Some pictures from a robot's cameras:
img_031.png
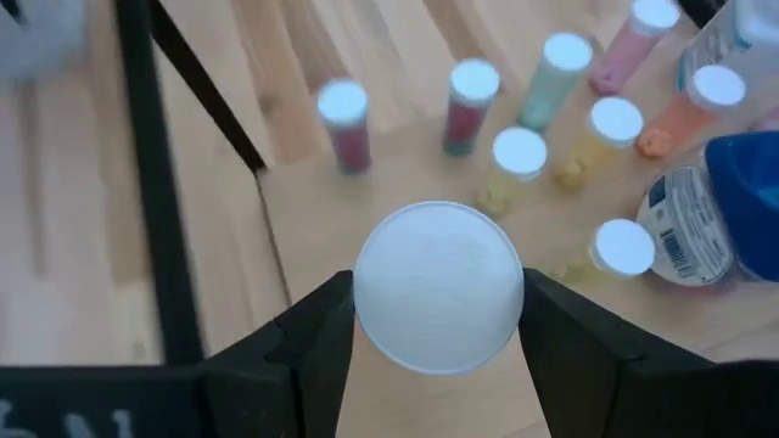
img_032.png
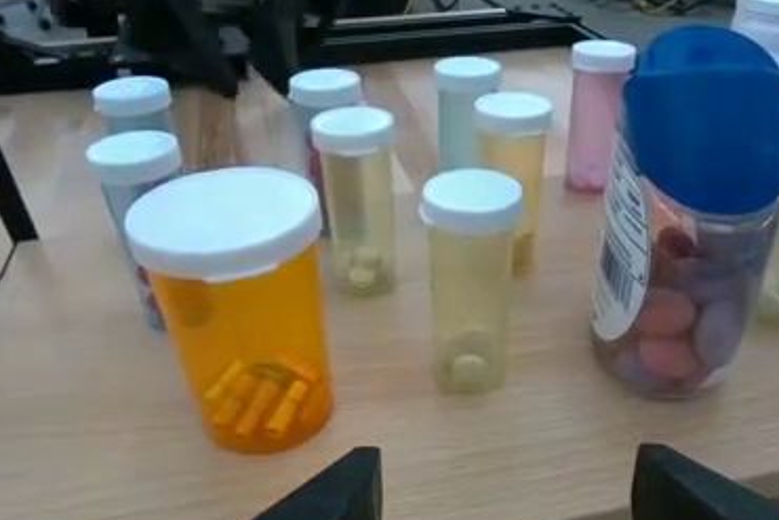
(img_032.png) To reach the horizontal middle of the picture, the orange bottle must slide right.
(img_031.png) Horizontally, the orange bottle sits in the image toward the right.
